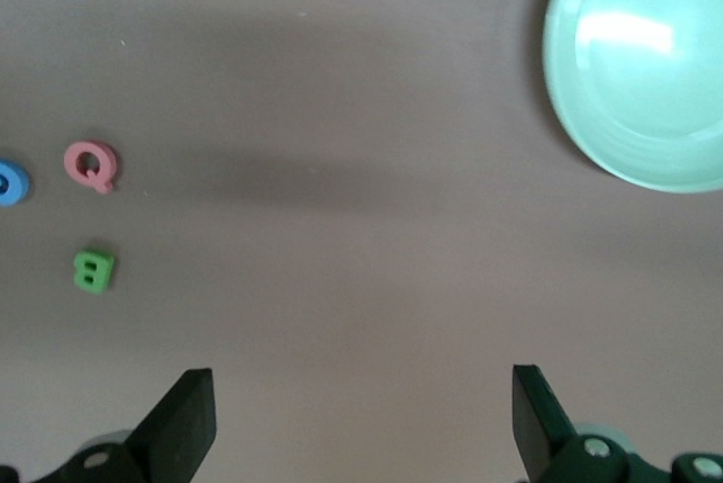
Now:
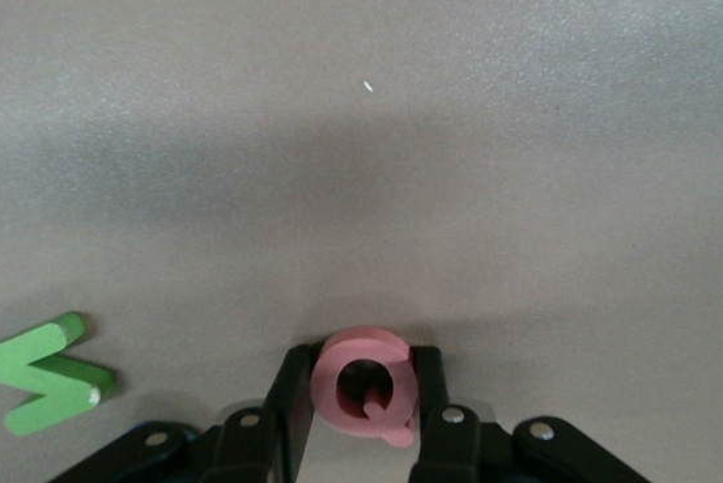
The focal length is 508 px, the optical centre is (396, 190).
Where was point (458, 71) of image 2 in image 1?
[160, 46]
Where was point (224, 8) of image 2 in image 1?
out of view
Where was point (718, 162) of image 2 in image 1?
[262, 114]
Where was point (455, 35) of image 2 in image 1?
[161, 31]
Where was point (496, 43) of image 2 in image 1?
[178, 39]
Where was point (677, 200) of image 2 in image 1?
[243, 125]
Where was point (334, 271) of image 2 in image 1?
[97, 114]
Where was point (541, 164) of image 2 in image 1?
[190, 94]
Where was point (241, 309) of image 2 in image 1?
[54, 120]
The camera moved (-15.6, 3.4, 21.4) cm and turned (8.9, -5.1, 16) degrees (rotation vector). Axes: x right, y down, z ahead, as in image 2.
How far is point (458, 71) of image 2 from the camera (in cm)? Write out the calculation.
Match in image 1: (160, 46)
Lens distortion: small
Without the rotation = (160, 46) rotated by (-8.9, 5.1, -16) degrees = (199, 191)
Parallax in x = 199 - 458 = -259 px
Pixels from centre = 199 - 396 = -197 px
Depth = (focal length * move right - pixels from centre * move ahead) / parallax = (508 * (-15.6) - (-197) * 21.4) / (-259) = (-7924.8 - (-4215.8)) / (-259) = -3709 / (-259) = 14.3 cm
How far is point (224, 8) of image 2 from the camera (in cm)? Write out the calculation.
Match in image 1: out of view, so can't triangulate
Estimated depth ~ 14.0 cm
